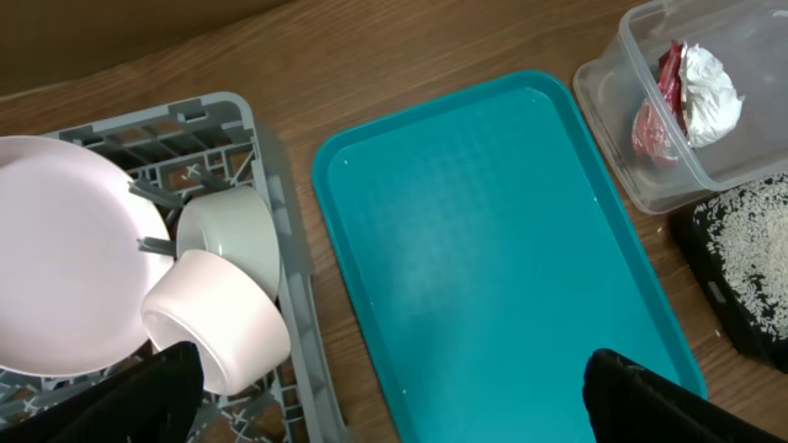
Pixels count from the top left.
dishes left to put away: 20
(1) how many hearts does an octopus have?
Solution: three hearts
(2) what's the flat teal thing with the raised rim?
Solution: it's an empty tray lying on the wooden surface.
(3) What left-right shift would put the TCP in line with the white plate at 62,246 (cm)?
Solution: Left 27.2 centimetres.
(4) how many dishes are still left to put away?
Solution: there are 20 dishes left to put away.
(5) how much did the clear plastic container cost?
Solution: can't tell from the photo
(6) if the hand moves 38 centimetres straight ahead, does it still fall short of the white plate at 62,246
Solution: No.
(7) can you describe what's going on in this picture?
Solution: a gripper is held over a brown wooden surface with a teal tray in the middle. on the left a grey dish rack holds a pale plate and two cup-like dishes. on the right there's a clear plastic container with crumpled red and silver wrappers, next to a black container of white grains.
